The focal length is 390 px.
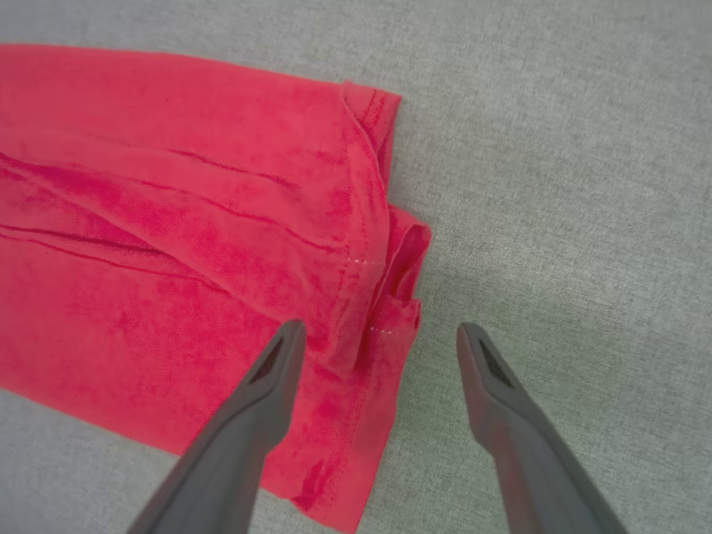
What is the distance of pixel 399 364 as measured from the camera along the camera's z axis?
0.461 ft

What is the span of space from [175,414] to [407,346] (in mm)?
101

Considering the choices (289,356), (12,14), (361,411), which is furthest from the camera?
(12,14)

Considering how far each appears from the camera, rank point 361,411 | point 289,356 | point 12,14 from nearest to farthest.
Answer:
point 289,356 → point 361,411 → point 12,14

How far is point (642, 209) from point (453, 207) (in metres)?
0.08

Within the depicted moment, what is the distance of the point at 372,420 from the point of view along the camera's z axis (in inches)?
5.60

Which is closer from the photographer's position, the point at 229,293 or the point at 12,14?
the point at 229,293

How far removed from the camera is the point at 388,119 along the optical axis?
0.524 ft

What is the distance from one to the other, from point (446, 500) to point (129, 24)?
266mm

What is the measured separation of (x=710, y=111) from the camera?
0.503 feet

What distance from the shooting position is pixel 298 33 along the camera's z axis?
18.1 cm

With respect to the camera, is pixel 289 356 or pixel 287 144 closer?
pixel 289 356

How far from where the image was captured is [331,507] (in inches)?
5.67

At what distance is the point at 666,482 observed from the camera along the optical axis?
13.7 cm

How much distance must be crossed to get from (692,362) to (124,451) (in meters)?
0.24

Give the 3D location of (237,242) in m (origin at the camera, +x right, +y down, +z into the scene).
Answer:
(-0.047, -0.010, 0.157)

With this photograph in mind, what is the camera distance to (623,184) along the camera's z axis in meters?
0.15

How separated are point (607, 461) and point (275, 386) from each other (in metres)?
0.14

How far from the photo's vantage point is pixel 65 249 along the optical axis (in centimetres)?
17.5

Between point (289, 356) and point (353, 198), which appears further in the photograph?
point (353, 198)

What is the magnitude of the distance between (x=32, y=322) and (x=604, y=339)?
245 mm

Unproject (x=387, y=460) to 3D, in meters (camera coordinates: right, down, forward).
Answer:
(0.013, 0.078, 0.153)

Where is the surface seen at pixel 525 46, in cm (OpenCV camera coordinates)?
(7.6, -10.0, 16.7)
